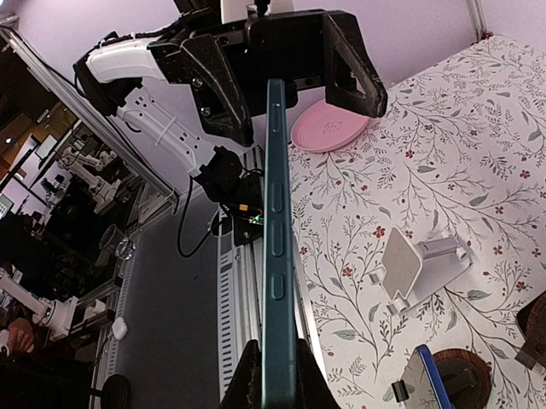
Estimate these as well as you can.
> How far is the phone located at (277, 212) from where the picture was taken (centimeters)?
8.7 cm
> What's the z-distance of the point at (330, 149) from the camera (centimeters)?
58.3 cm
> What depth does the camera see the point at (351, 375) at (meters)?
0.305 m
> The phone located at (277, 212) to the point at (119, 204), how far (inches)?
53.5 in
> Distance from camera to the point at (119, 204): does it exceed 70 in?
no
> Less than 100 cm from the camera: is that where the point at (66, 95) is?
yes
